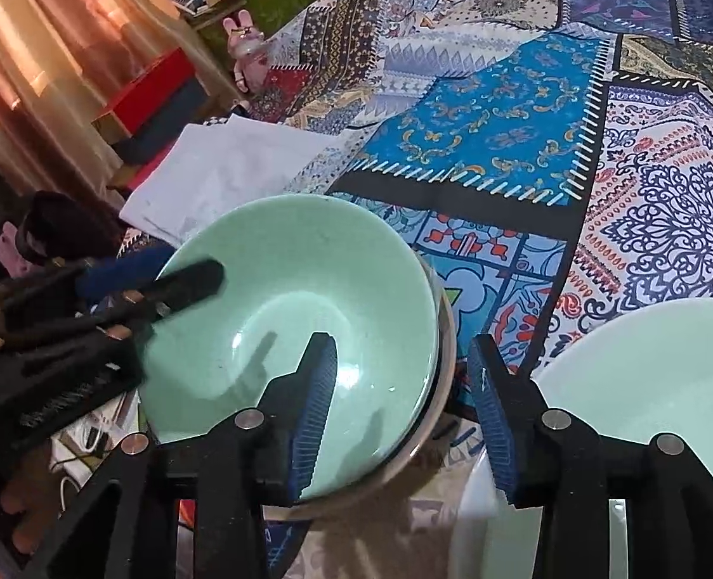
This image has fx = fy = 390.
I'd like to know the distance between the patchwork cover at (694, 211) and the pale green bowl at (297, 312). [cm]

Around 23.4 centimetres.

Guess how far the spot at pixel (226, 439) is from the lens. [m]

Somewhere near 0.076 metres.

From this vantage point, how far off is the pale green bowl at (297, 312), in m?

It's 0.207 metres away.

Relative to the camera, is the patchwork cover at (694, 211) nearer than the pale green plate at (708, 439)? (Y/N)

N

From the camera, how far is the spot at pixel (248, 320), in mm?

213 millimetres.

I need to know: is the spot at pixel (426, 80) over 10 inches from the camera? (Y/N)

Y

